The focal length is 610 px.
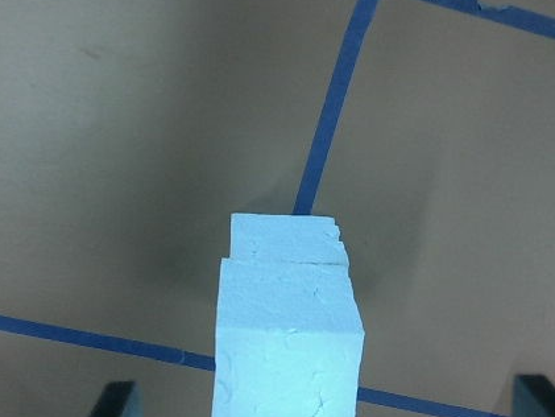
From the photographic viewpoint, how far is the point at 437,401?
0.395m

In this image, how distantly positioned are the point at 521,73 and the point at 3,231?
0.293m

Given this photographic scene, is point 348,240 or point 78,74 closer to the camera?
point 78,74

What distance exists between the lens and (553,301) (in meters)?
0.373

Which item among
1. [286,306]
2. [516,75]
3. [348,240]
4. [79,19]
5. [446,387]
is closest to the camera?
[286,306]

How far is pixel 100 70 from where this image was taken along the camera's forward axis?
0.309 meters

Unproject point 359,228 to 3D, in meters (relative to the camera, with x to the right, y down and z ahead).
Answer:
(0.046, 0.011, 0.349)

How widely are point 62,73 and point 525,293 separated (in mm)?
291

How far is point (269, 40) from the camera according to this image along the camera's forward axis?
1.010 feet

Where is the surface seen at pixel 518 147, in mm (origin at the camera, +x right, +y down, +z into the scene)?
(133, -34, 336)

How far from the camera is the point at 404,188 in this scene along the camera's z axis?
0.342 m

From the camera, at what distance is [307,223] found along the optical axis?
0.334 metres

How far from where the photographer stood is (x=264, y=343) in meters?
0.236

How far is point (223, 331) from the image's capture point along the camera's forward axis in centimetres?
23.4

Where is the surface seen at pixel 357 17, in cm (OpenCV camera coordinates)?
(4.1, -9.7, 30.6)

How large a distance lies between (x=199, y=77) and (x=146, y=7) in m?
0.043

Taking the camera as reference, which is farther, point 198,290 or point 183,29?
point 198,290

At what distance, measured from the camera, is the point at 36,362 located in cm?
36.9

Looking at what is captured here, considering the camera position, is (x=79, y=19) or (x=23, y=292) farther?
(x=23, y=292)

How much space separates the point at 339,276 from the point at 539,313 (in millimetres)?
166

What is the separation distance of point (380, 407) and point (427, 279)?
0.092 meters

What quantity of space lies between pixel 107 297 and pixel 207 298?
5.8 centimetres

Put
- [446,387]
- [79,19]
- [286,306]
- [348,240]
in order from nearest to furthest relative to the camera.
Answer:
1. [286,306]
2. [79,19]
3. [348,240]
4. [446,387]
